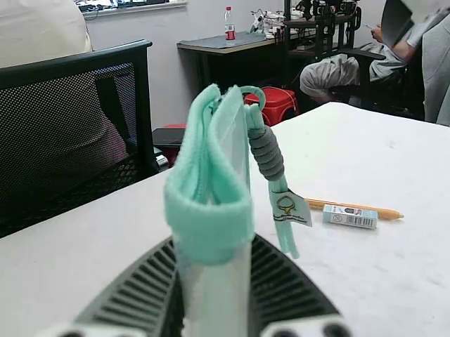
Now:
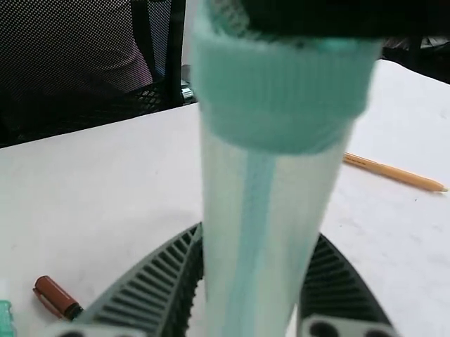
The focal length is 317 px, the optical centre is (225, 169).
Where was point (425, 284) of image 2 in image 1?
[395, 312]
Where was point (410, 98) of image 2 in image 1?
[362, 134]
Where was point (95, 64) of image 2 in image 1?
[68, 143]
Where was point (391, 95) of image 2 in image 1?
[344, 134]
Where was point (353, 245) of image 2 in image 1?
[325, 285]
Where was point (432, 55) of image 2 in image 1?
[383, 85]
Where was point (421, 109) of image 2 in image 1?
[372, 144]
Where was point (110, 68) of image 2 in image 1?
[83, 145]
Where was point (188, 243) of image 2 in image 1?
on the gripper
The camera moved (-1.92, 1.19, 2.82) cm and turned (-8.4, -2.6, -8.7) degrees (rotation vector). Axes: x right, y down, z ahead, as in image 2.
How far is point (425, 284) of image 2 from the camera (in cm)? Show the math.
Same point in image 1: (395, 312)
Lens distortion: small
Without the rotation = (395, 312) rotated by (8.4, 2.6, 8.7) degrees = (384, 286)
Shift in x = 384 - 425 = -41 px
Pixels from centre = 384 - 225 = 159 px
Depth = (focal length * move right - pixels from centre * move ahead) / shift = (317 * (-1.92) - 159 * 2.82) / (-41) = (-608.64 - 448.38) / (-41) = -1057.02 / (-41) = 25.8 cm
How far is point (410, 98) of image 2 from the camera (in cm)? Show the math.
Same point in image 1: (362, 134)
Lens distortion: small
Without the rotation = (362, 134) rotated by (8.4, 2.6, 8.7) degrees = (390, 108)
Shift in x = 390 - 410 = -20 px
Pixels from centre = 390 - 225 = 165 px
Depth = (focal length * move right - pixels from centre * move ahead) / shift = (317 * (-1.92) - 165 * 2.82) / (-20) = (-608.64 - 465.3) / (-20) = -1073.94 / (-20) = 53.7 cm
